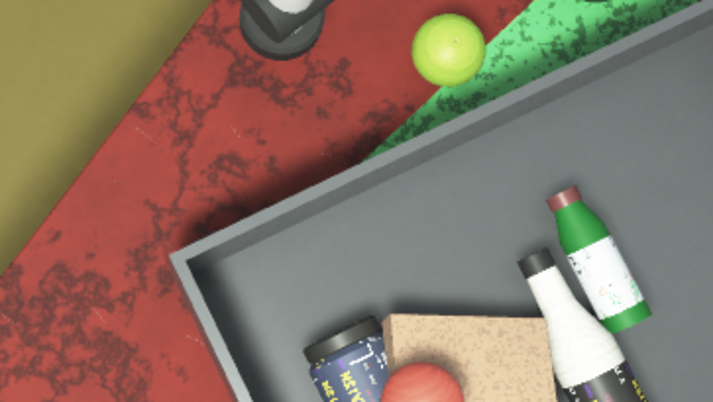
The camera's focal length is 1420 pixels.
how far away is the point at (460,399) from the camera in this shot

1.14 m

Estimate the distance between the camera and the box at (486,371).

1.22 m

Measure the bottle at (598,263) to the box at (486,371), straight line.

0.15 m

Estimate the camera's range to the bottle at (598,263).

1.28 m

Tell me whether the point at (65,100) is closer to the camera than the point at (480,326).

no

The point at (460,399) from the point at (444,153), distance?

0.27 m

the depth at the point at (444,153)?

1.32 m

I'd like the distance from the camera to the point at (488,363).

1.22 m

